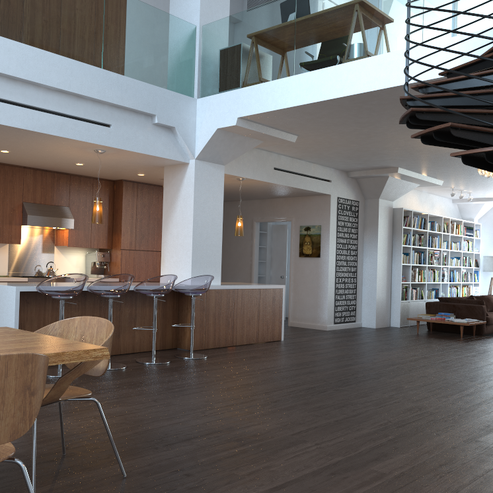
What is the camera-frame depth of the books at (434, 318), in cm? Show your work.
Opposite edges: (421, 318), (445, 318)
True span across the view ≈ 42.9 cm
Span in pixels = 445 - 421 = 24 px
Focal length ≈ 590 px
Depth = focal length × true span / span in pixels = 590 × 42.9 / 24 = 1054.6 cm
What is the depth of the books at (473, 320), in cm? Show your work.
Opposite edges: (463, 320), (481, 320)
True span across the view ≈ 31.6 cm
Span in pixels = 481 - 463 = 18 px
Depth = focal length × true span / span in pixels = 590 × 31.6 / 18 = 1035.8 cm
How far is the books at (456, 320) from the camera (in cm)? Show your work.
Opposite edges: (444, 320), (467, 321)
True span across the view ≈ 41.2 cm
Span in pixels = √((467 - 444)² + (321 - 320)²) = 23 px
Depth = focal length × true span / span in pixels = 590 × 41.2 / 23 = 1056.9 cm
